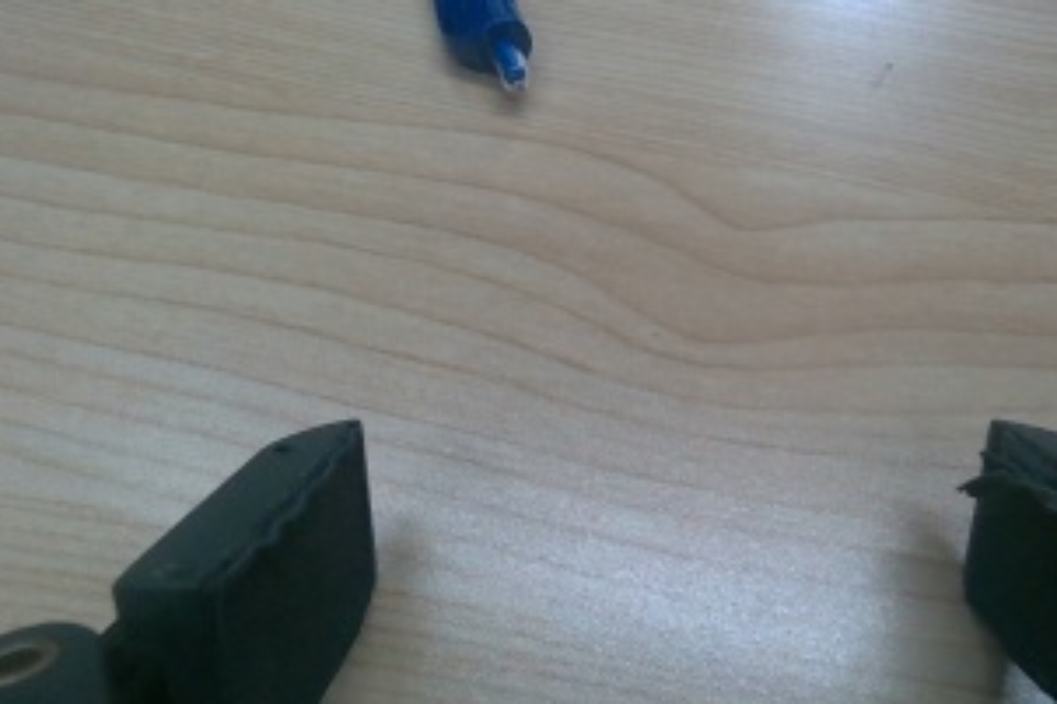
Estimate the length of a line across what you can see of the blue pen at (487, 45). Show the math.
Real span ≈ 1.7 cm
Edges: (449, 45), (530, 45)
Span in pixels = 530 - 449 = 81 px
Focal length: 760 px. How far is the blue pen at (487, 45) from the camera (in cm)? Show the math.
Depth = focal length * real span / span in pixels = 760 * 1.7 / 81 = 16.0 cm
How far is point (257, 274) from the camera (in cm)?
12.9
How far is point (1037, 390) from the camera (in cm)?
11.8
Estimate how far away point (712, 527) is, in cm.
10.8
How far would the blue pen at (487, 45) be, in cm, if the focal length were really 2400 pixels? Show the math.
Depth = focal length * real span / span in pixels = 2400 * 1.7 / 81 = 50.4 cm
